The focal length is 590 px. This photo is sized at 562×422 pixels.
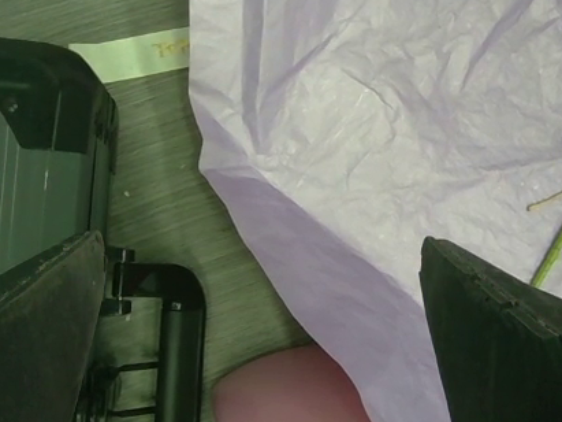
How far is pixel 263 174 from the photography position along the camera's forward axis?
0.35 m

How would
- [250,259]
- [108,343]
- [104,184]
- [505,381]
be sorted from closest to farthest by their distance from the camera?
[505,381]
[104,184]
[108,343]
[250,259]

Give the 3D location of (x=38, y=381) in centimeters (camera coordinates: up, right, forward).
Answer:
(-3.1, -4.4, 10.8)

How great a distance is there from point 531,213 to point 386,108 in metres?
0.12

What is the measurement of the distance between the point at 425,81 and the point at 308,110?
7.9 cm

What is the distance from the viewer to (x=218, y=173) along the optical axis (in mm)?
327

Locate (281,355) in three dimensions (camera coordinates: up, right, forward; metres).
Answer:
(-0.084, 0.000, 0.354)

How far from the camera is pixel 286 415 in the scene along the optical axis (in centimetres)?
27.9

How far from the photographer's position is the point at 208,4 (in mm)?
297

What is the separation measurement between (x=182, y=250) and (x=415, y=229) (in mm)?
144

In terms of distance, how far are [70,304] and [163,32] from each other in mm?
267

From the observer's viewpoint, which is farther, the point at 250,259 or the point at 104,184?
the point at 250,259

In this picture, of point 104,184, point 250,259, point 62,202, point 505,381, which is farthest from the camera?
point 250,259

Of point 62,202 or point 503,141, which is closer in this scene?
point 62,202

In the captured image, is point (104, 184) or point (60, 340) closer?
point (60, 340)

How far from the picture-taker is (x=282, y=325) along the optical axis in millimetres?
365

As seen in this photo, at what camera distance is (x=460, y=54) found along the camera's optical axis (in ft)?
1.21

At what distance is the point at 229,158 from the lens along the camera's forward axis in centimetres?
33.4

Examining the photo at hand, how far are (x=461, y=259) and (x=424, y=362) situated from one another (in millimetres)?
226

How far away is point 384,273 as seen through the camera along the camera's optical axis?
36.7cm

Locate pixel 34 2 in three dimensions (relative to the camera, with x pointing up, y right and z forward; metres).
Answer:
(0.127, -0.150, 0.348)

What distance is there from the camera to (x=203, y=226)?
35.9cm

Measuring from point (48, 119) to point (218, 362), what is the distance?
181mm
